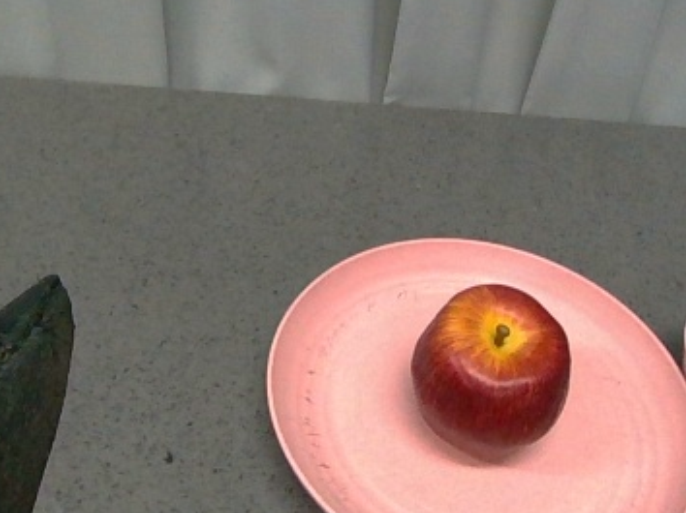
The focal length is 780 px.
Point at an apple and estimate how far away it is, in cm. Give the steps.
Position in the image: (491, 362)
Edge pixels: (455, 443), (530, 294)
Size in pixels = sqrt((530 - 455)^2 + (443 - 294)^2) = 167 px
Actual size: about 8.4 cm
Depth = focal length * actual size / size in pixels = 780 * 8.4 / 167 = 39.2 cm
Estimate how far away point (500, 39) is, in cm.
69.1
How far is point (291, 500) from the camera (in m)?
0.382
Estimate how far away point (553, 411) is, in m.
0.374
